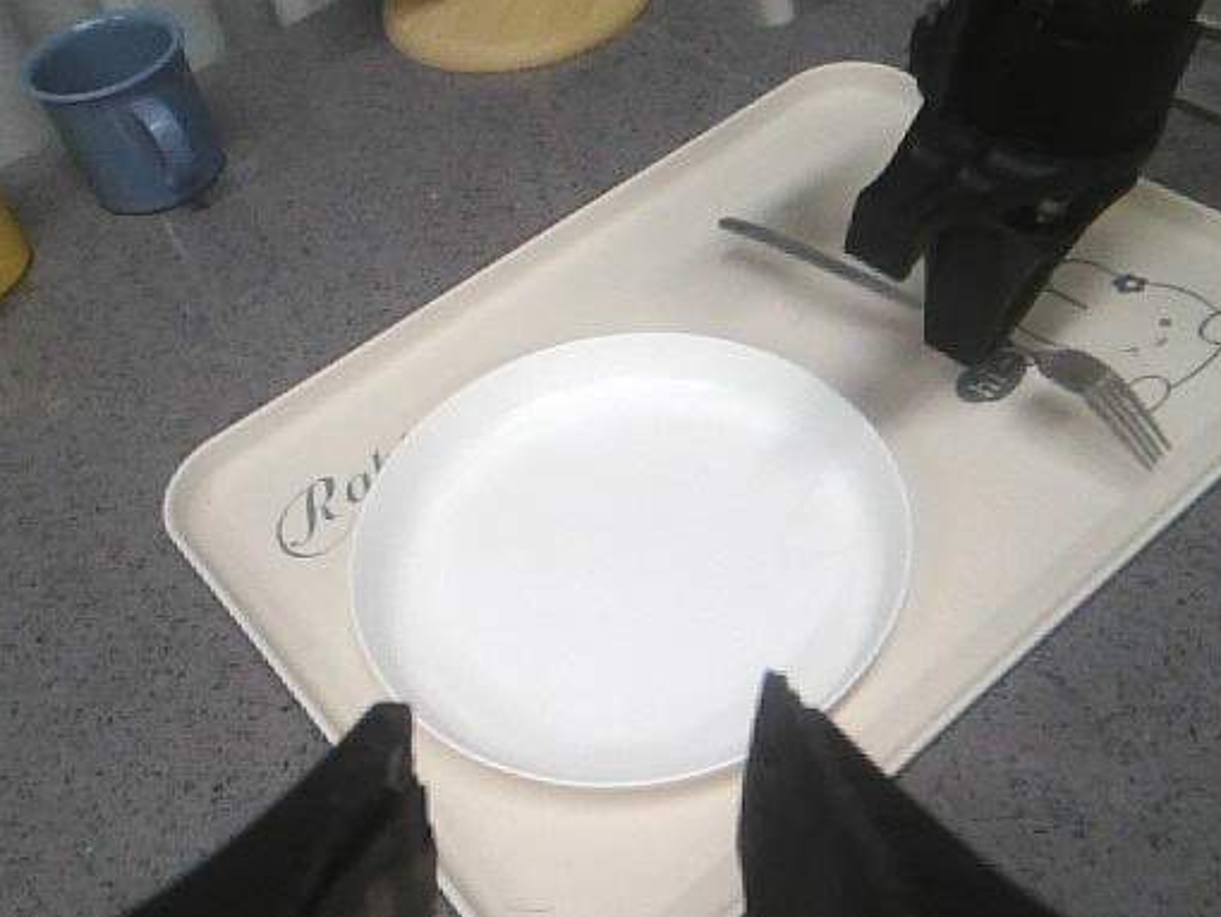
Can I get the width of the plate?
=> Around 18.2 cm
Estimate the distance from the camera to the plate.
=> Around 40.5 cm
